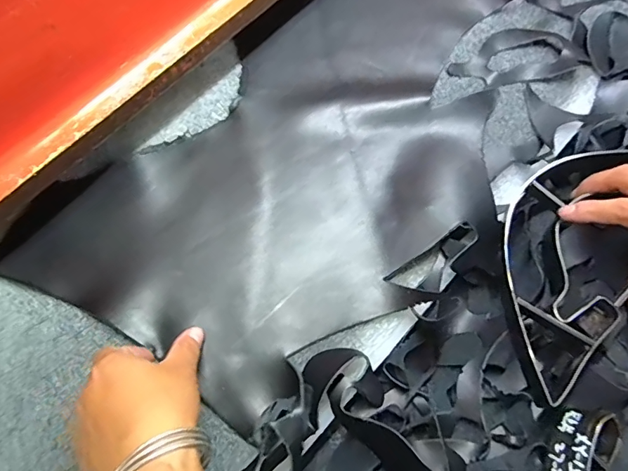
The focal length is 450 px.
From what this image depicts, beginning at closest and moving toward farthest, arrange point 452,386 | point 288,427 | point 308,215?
point 288,427 < point 452,386 < point 308,215

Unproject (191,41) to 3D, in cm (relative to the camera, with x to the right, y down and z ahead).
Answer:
(-11.3, -17.8, 40.2)

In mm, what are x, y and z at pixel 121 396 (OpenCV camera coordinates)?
(-122, 102, 277)

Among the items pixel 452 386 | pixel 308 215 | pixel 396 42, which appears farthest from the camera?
pixel 396 42

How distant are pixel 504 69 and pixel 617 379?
0.315 m

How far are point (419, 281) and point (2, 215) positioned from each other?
353 millimetres

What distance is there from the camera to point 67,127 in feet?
1.188

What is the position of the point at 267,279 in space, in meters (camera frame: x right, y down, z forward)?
(-0.042, 0.039, 0.394)

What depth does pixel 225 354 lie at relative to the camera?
366 mm

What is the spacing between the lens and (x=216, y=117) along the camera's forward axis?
451 mm

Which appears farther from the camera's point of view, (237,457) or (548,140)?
(548,140)

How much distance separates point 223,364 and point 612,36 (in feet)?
1.741

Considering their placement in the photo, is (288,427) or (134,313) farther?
(134,313)

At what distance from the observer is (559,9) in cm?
51.8

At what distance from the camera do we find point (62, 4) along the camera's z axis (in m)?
0.304

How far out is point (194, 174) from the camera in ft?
1.376

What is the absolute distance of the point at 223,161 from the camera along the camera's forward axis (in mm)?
426

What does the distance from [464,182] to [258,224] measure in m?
0.198

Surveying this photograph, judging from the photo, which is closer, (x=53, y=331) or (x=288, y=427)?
(x=288, y=427)

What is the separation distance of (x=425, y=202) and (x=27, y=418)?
379 millimetres

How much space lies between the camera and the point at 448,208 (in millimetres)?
416

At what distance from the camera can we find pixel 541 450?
35.0cm

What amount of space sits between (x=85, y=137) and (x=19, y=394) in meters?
0.217
